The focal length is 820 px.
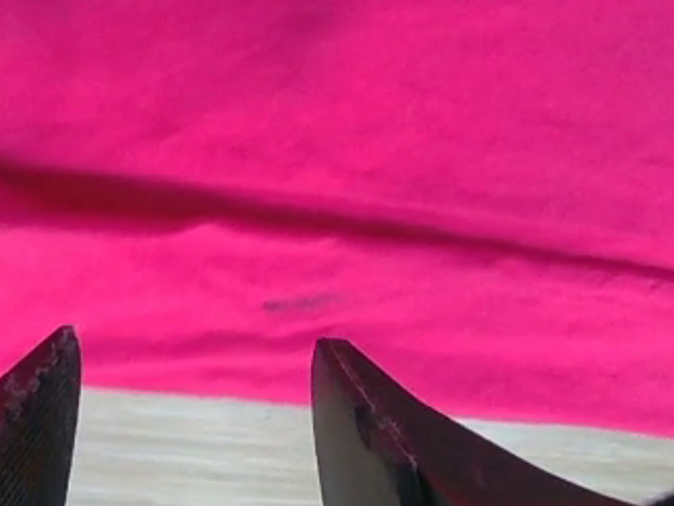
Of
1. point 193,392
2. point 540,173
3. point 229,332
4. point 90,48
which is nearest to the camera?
point 90,48

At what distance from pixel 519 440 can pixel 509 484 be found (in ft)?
0.860

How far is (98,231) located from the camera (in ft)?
0.639

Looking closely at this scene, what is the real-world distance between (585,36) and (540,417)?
6.69 inches

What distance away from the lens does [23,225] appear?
7.41 inches

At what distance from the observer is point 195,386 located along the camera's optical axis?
0.266 m

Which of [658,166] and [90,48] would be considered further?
[658,166]

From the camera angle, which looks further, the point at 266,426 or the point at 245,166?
the point at 266,426

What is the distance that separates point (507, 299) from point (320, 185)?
0.266 feet

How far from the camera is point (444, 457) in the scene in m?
0.089

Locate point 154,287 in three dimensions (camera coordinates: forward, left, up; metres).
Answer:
(0.215, 0.049, -0.009)

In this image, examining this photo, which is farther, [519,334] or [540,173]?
[519,334]

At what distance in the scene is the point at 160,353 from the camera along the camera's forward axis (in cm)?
24.8

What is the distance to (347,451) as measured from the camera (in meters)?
0.111

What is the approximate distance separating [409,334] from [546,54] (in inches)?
4.08

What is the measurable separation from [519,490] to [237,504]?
0.276 metres

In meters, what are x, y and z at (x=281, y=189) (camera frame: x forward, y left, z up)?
(0.201, 0.014, 0.016)

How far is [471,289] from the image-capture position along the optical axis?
248 millimetres

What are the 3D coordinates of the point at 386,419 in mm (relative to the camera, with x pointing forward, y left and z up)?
(101, -6, -20)

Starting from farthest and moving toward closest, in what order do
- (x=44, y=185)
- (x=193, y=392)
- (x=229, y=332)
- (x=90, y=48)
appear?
1. (x=193, y=392)
2. (x=229, y=332)
3. (x=44, y=185)
4. (x=90, y=48)

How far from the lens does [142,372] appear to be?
10.03 inches

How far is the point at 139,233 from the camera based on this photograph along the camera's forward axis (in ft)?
0.650

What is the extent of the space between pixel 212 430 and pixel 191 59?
15.8 centimetres
